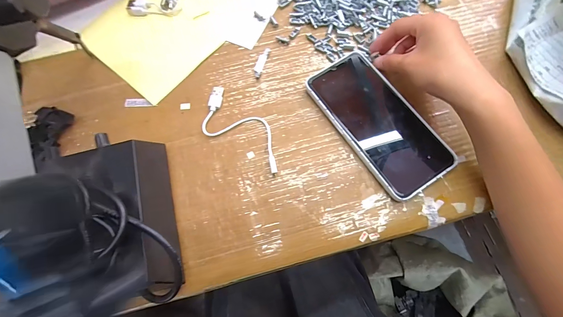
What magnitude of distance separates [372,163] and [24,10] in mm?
290

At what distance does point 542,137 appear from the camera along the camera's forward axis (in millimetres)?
282

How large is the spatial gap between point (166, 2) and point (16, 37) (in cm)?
19.5

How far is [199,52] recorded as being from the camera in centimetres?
33.6

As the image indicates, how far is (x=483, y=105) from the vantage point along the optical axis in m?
0.217

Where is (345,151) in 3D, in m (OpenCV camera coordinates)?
(0.068, -0.008, 0.282)

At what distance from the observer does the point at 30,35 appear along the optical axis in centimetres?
21.2

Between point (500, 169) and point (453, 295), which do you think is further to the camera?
point (453, 295)

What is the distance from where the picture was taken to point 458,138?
11.00 inches

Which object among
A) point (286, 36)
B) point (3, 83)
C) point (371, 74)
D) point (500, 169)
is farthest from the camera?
point (286, 36)

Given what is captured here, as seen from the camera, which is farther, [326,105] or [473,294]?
[473,294]

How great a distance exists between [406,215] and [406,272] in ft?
1.532

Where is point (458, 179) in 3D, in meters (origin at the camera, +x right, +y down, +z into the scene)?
(0.179, 0.022, 0.270)

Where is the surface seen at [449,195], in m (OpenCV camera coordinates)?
(0.167, 0.037, 0.264)

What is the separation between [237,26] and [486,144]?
305mm

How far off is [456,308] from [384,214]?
611 mm

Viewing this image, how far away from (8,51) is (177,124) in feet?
0.461

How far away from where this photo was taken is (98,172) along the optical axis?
0.225 meters

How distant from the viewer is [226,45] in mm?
337

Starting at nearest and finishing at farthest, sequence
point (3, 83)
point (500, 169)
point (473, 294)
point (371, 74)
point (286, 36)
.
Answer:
point (3, 83)
point (500, 169)
point (371, 74)
point (286, 36)
point (473, 294)

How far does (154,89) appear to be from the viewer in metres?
0.315

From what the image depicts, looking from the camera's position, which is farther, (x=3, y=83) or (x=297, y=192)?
(x=297, y=192)

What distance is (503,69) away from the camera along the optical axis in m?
0.305
